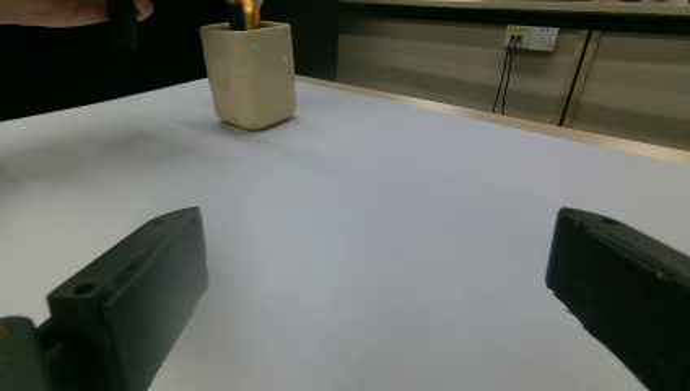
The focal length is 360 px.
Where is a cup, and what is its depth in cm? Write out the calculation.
Location: (248, 56)
Endpoints: (245, 31), (255, 130)
Span in pixels = √((255 − 245)² + (130 − 31)²) = 100 px
Actual span ≈ 10.4 cm
Distance = focal length × actual span ÷ span in pixels = 360 × 10.4 ÷ 100 = 37.4 cm
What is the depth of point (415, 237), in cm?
24.3
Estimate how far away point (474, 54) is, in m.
1.40
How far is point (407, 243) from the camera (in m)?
0.24
